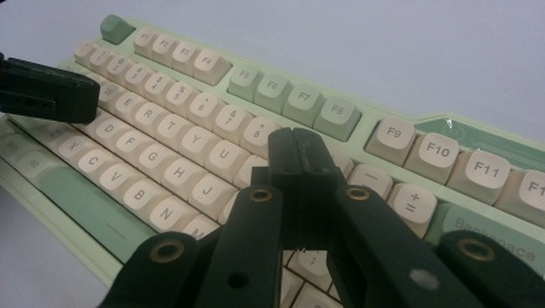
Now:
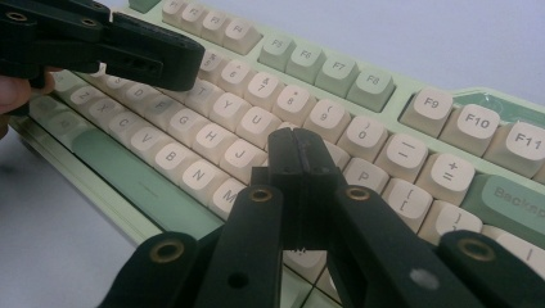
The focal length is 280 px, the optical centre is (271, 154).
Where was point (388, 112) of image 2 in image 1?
[354, 141]
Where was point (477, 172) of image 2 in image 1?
[440, 201]
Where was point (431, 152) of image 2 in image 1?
[395, 181]
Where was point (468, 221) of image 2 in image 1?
hidden
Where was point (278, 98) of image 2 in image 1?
[245, 131]
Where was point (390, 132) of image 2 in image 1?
[356, 162]
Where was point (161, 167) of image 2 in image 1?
[129, 207]
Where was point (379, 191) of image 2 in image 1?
hidden
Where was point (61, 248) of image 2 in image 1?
[31, 291]
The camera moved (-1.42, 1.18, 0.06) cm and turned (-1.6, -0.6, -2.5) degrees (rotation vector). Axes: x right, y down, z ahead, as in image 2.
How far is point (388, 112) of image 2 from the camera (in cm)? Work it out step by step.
Match in image 1: (354, 141)
Lens distortion: small
With the camera's turn undone = (354, 141) rotated by (1.6, 0.6, 2.5) degrees = (358, 137)
Parallax in x = 358 − 388 = -30 px
Pixels from centre = 358 − 271 = 87 px
Depth = (focal length × move right − pixels from centre × move ahead) / parallax = (280 × (-1.42) − 87 × 0.06) / (-30) = (-397.6 − 5.22) / (-30) = -402.82 / (-30) = 13.4 cm
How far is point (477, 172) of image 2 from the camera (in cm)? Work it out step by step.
Match in image 1: (440, 201)
Lens distortion: small
With the camera's turn undone = (440, 201) rotated by (1.6, 0.6, 2.5) degrees = (441, 201)
Parallax in x = 441 − 477 = -36 px
Pixels from centre = 441 − 271 = 170 px
Depth = (focal length × move right − pixels from centre × move ahead) / parallax = (280 × (-1.42) − 170 × 0.06) / (-36) = (-397.6 − 10.2) / (-36) = -407.8 / (-36) = 11.3 cm
